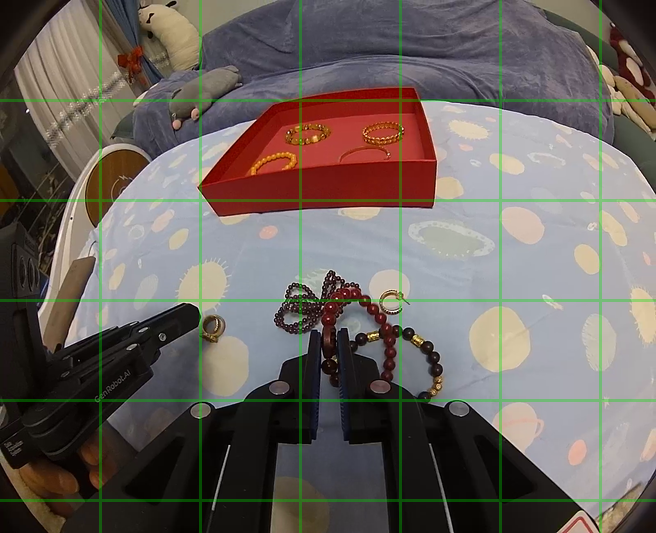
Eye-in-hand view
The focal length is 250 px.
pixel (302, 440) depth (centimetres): 6.3
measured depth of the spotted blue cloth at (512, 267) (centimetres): 16.1
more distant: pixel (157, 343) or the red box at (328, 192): red box at (328, 192)
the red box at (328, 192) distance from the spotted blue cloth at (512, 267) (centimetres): 17.0
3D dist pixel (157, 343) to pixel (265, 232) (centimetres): 14.9
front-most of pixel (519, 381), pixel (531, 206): pixel (519, 381)
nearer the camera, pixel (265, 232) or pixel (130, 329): pixel (130, 329)
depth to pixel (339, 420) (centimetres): 13.7
